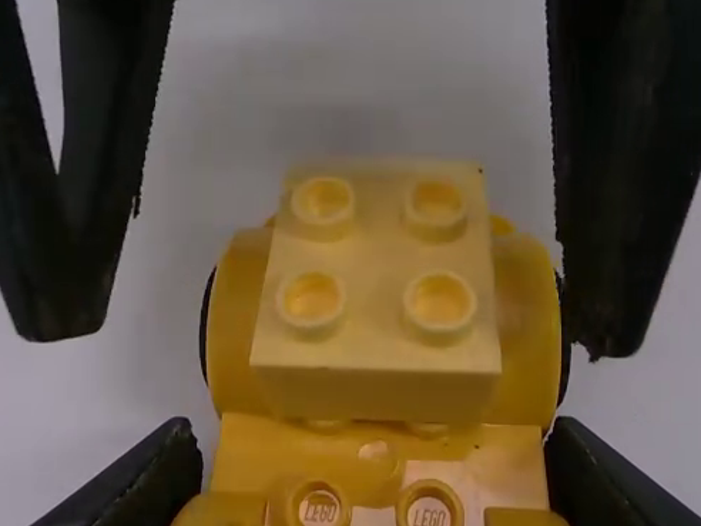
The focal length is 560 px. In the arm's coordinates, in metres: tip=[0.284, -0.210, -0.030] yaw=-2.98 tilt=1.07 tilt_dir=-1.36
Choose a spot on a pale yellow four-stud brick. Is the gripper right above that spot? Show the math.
Pale yellow four-stud brick: pixel (378, 245)
Where the gripper would land: (365, 451)
Offset right in the image ≈ 0.005 m
Offset up in the image ≈ 0.022 m
Image right, in the arm's axes = (cos(yaw), sin(yaw)) = (cos(-2.98), sin(-2.98)) = (-0.987, -0.161)
Image up, in the arm's axes = (-sin(yaw), cos(yaw)) = (0.161, -0.987)
Move = offset right · image right + offset up · image up = 0.005 · (-0.987, -0.161) + 0.022 · (0.161, -0.987) = (-0.001, -0.023) m
Goal = tip + move = (0.284, -0.210) + (-0.001, -0.023) = (0.283, -0.233) m
Length of the move = √((-0.001)² + (-0.023)²) = 0.023 m
Lined up (within 0.02 m)? 0.023 ≥ 0.02, so no
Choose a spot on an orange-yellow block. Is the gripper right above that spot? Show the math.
Orange-yellow block: pixel (244, 459)
Where the gripper would land: (365, 451)
Offset right in the image ≈ -0.018 m
Offset up in the image ≈ -0.004 m
Image right, in the arm's axes = (cos(yaw), sin(yaw)) = (cos(-2.98), sin(-2.98)) = (-0.987, -0.161)
Image up, in the arm's axes = (-sin(yaw), cos(yaw)) = (0.161, -0.987)
Move = offset right · image right + offset up · image up = -0.018 · (-0.987, -0.161) + (-0.004) · (0.161, -0.987) = (0.017, 0.007) m
Goal = tip + move = (0.284, -0.210) + (0.017, 0.007) = (0.301, -0.203) m
Length of the move = √(0.017² + 0.007²) = 0.018 m
Lined up (within 0.02 m)? 0.018 < 0.02, so yes
